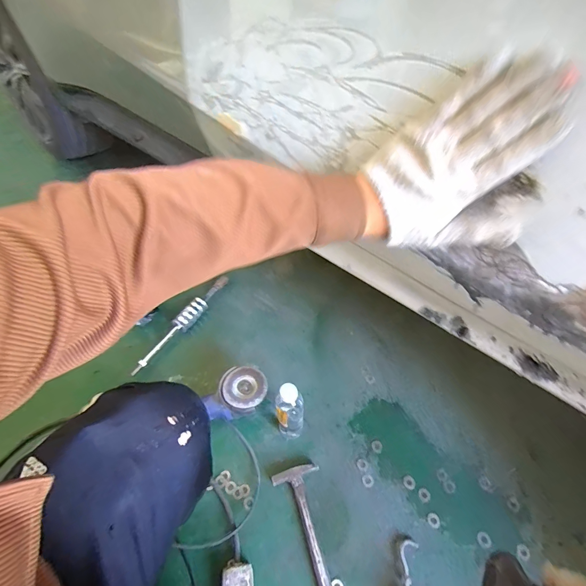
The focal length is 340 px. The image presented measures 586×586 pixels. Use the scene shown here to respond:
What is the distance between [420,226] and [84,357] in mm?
322

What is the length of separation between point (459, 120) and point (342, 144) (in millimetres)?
138

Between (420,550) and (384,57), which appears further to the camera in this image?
(420,550)

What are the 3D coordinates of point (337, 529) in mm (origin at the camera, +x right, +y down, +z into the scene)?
(85, 453, 649)

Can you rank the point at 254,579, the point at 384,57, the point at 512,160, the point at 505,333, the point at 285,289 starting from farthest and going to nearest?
the point at 285,289 → the point at 254,579 → the point at 505,333 → the point at 384,57 → the point at 512,160

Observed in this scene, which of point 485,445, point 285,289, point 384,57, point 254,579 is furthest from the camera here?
point 285,289

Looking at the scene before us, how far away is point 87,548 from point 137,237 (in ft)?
1.00

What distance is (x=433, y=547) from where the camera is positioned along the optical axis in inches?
24.99

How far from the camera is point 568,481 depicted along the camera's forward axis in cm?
68.0

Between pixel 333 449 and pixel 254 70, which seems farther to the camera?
pixel 333 449

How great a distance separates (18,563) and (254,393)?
52.3cm

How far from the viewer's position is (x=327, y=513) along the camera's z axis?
0.67 m

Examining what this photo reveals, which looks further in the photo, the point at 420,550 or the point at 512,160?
the point at 420,550

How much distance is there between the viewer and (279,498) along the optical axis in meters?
0.69

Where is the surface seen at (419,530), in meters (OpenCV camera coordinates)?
(0.243, 0.457, 0.651)

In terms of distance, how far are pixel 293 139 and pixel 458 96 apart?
0.696ft

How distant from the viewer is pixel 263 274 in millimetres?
1031

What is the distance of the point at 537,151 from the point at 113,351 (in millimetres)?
978

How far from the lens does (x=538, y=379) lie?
1.375 feet

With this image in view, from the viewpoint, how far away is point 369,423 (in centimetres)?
78.4

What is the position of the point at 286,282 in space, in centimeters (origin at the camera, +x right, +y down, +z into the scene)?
(-2.0, -3.3, 102.4)

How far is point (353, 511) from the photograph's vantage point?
2.192 ft

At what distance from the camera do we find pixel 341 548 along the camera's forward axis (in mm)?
631
